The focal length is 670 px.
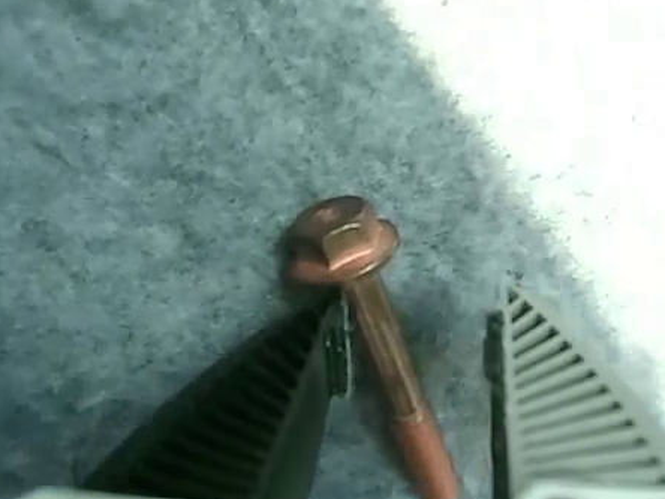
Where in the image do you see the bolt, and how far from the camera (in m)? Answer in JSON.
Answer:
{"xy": [376, 336], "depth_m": 0.129}

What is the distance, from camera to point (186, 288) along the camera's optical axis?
5.07 inches

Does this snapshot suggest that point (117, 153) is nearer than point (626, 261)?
Yes

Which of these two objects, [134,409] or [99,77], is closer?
[99,77]

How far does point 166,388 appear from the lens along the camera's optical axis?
0.135 m

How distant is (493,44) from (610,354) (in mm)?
77

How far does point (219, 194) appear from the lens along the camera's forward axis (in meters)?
0.124

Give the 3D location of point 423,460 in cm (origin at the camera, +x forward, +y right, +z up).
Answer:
(14.6, 1.9, -4.5)

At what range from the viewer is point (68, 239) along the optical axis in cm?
12.1

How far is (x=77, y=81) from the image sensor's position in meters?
0.114

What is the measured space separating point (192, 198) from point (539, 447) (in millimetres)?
72

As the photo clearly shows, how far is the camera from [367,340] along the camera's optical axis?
0.132 m

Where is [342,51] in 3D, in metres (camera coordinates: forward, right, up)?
(0.121, 0.002, 0.036)

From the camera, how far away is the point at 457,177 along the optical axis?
0.133m

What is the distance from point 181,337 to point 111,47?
0.054 m

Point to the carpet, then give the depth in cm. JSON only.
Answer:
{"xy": [71, 75], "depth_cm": 11.3}

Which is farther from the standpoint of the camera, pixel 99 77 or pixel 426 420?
pixel 426 420

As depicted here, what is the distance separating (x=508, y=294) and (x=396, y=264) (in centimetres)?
2.4

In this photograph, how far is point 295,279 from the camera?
13.1 cm
